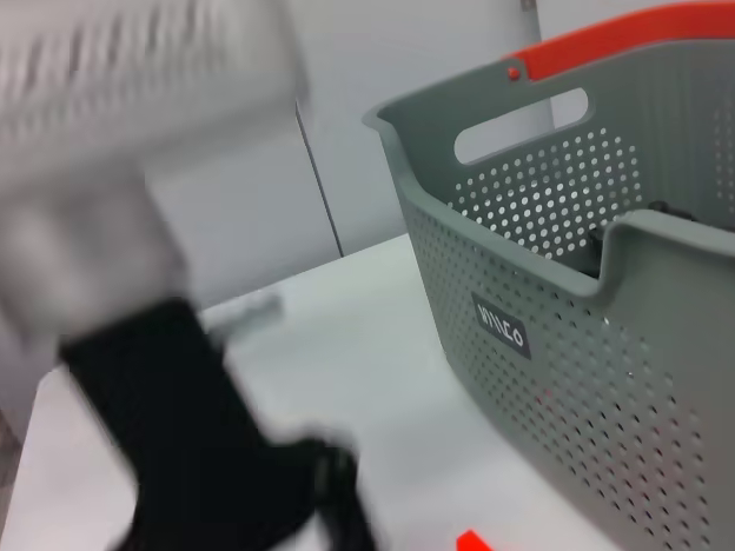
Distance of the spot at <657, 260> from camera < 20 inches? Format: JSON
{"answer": true}
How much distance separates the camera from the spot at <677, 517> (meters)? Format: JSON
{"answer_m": 0.275}
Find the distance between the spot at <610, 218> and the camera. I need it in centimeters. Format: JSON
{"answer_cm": 56.4}
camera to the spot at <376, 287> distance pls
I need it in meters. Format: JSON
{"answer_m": 0.674}
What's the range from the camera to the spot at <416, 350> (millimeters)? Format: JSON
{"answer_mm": 554}
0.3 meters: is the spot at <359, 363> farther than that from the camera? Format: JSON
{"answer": true}
